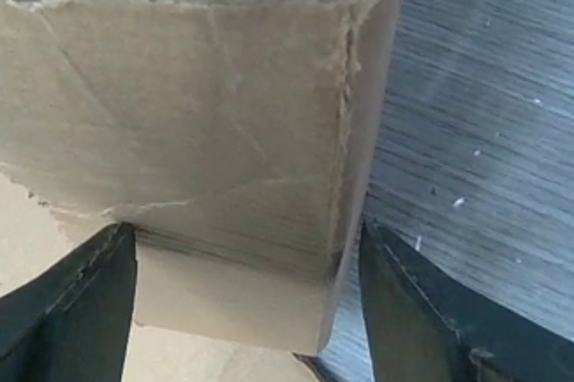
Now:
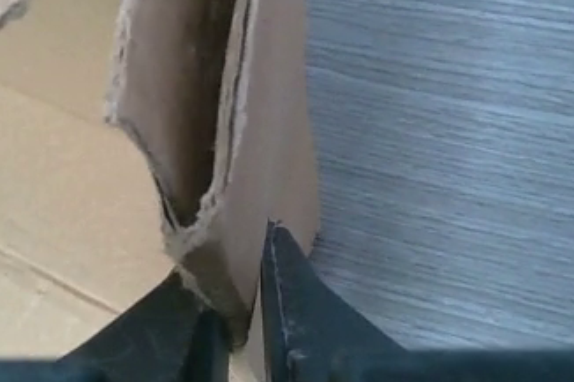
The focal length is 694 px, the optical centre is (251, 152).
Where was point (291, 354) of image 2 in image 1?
on the gripper
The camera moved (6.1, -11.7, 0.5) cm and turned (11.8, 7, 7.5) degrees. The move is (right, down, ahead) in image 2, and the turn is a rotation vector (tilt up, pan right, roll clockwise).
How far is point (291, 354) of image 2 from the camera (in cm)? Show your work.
Same point in image 1: it moves with the camera, so can't triangulate
Estimated depth ≈ 8.0 cm
